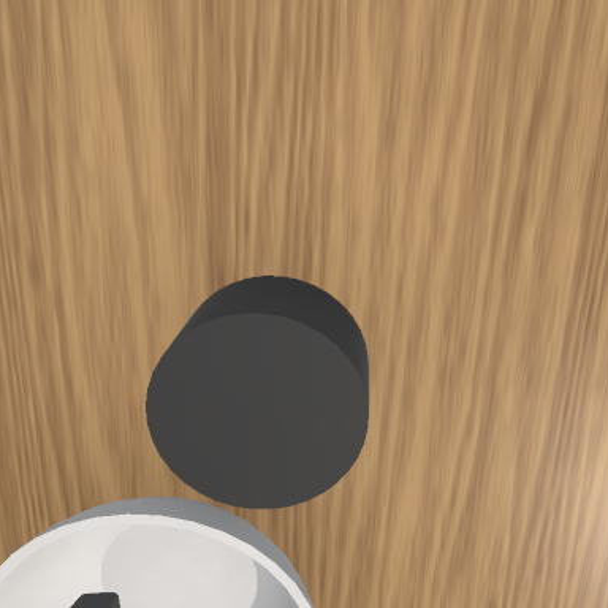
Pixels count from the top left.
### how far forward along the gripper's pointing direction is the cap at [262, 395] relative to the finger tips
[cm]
7.0 centimeters

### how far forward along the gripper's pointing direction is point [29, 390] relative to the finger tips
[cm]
10.2 centimeters

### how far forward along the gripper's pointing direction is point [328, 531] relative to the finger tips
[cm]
10.4 centimeters

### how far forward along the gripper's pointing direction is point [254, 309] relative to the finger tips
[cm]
7.2 centimeters

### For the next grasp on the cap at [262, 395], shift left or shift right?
Left

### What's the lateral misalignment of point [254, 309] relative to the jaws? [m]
Left 0.033 meters

